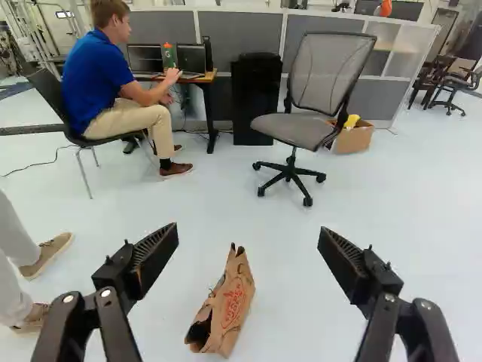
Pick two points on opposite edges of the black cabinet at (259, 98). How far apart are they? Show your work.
True size ≈ 46.1 cm
Edge pixels: (231, 98), (278, 98)
Size in the image = 278 - 231 = 47 px
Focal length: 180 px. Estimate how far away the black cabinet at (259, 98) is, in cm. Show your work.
Depth = focal length * true size / size in the image = 180 * 46.1 / 47 = 176.6 cm
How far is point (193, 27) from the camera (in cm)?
151.4
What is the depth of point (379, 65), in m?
1.979
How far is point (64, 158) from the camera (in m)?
1.833
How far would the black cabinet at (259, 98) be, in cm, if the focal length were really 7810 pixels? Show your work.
Depth = focal length * true size / size in the image = 7810 * 46.1 / 47 = 7660.4 cm
